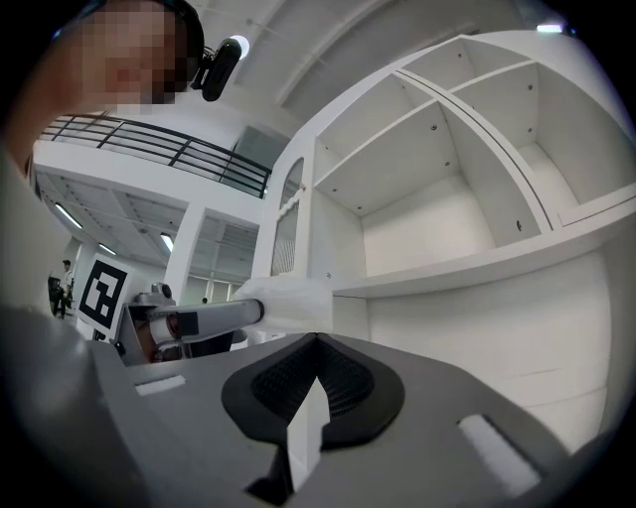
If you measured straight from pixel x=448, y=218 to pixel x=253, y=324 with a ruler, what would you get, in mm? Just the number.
497

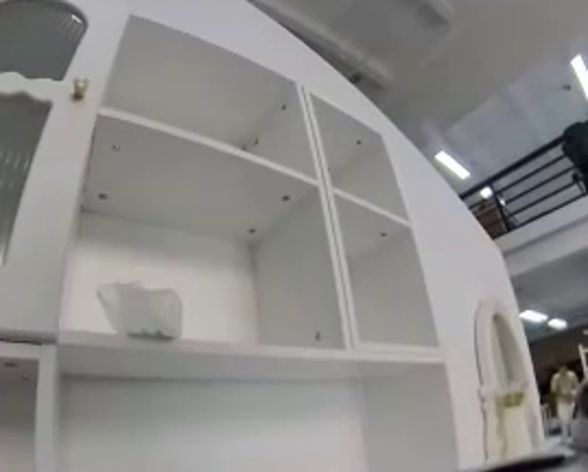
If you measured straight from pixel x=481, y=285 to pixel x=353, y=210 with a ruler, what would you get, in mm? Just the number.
1382

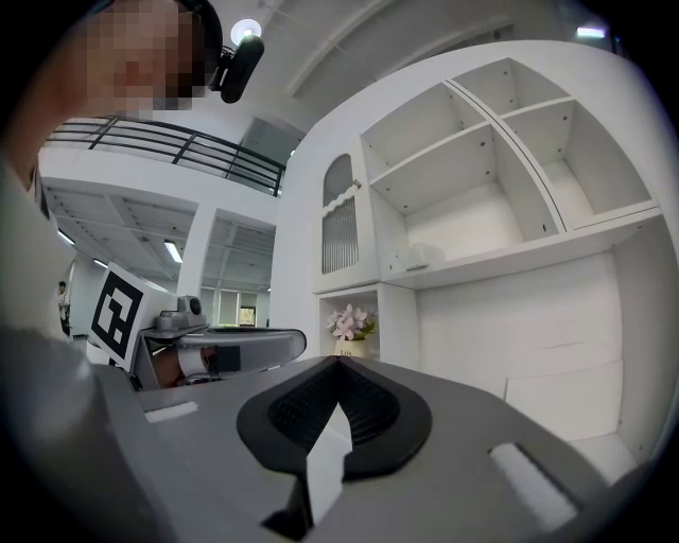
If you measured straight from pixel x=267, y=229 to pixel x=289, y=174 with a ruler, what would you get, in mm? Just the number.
892

